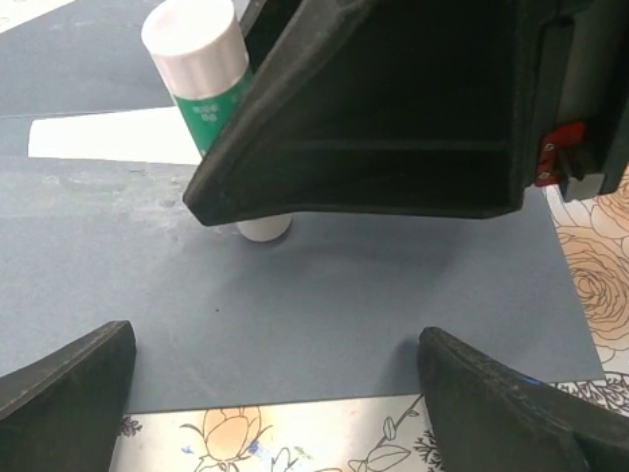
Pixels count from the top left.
Question: Is the spot at pixel column 614, row 209 farther from the camera than the spot at pixel column 430, row 451? Return JSON.
Answer: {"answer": true}

Question: Given the spot at pixel column 303, row 448 and the spot at pixel column 286, row 81, return the one closer to the camera. Return JSON.
Answer: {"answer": "spot at pixel column 286, row 81"}

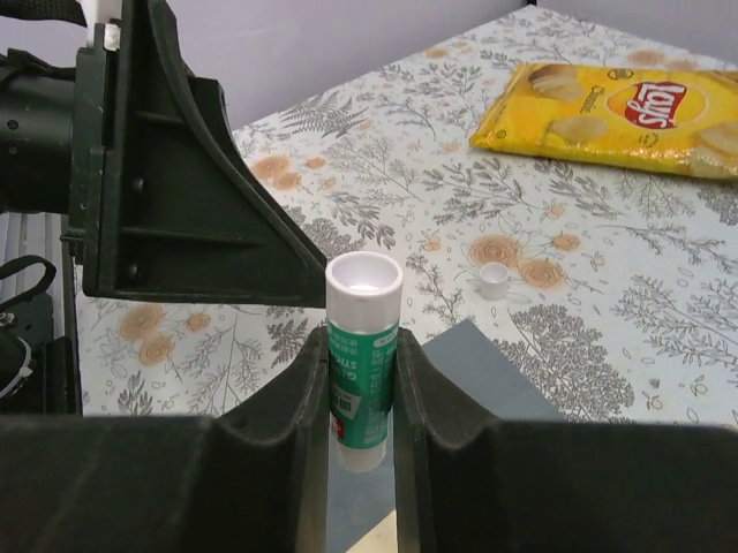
Question: Is the spot at pixel column 629, row 196 farther from the camera than the spot at pixel column 589, row 455? Return JSON.
Answer: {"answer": true}

Question: Given the spot at pixel column 547, row 399 and the spot at pixel column 426, row 371, return the one closer to the camera. Return JSON.
Answer: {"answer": "spot at pixel column 426, row 371"}

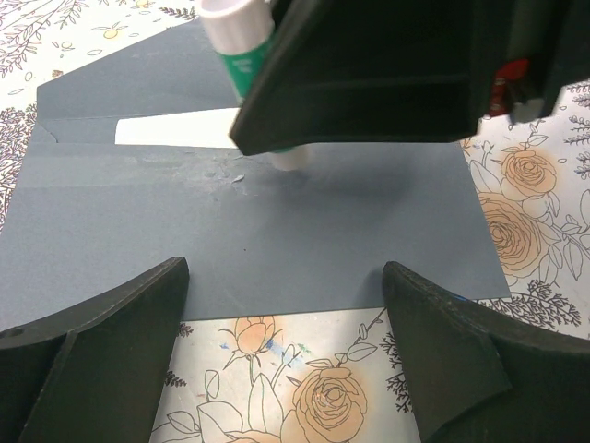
Question: Is the spot at pixel column 490, row 48 farther from the camera than the spot at pixel column 388, row 377? Return JSON.
Answer: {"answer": false}

Question: Given the spot at pixel column 51, row 217 and the spot at pixel column 305, row 119, return the one closer to the camera. Return JSON.
Answer: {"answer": "spot at pixel column 305, row 119"}

